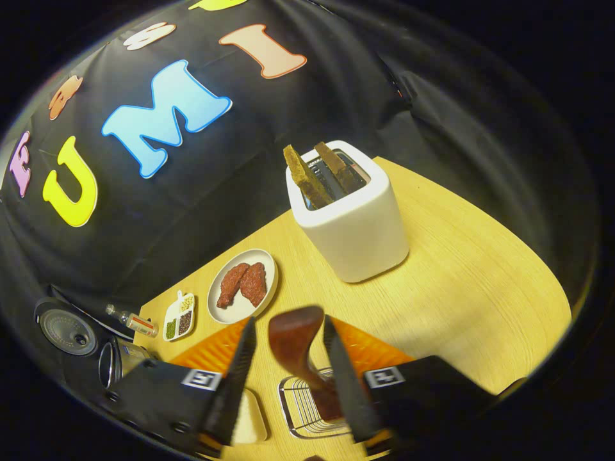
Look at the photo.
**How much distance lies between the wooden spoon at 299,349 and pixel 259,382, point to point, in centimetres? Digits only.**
24.7

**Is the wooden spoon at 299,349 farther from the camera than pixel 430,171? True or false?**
false

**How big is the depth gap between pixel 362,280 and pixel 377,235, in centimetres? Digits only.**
7.0

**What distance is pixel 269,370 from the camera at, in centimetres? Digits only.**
25.2

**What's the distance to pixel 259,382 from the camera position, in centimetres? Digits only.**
23.8

